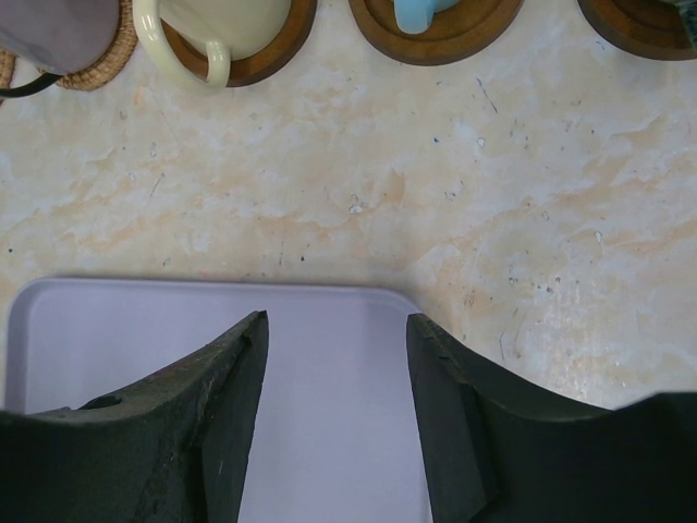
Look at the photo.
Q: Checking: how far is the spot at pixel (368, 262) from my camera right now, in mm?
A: 262mm
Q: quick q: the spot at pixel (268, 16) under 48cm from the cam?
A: Yes
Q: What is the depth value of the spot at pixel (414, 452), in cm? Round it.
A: 25cm
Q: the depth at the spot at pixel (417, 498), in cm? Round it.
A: 25cm
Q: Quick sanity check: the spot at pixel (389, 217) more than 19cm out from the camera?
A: Yes
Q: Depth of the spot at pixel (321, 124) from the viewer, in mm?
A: 273mm
